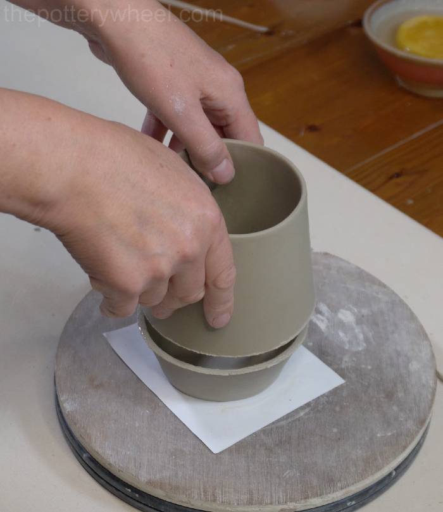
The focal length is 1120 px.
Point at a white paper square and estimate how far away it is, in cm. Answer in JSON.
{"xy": [233, 412], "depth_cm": 74.2}
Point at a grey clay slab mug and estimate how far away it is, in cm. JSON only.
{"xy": [257, 259], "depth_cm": 66.7}
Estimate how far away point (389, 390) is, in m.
0.75
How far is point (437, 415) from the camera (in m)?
0.77
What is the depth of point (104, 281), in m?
0.64
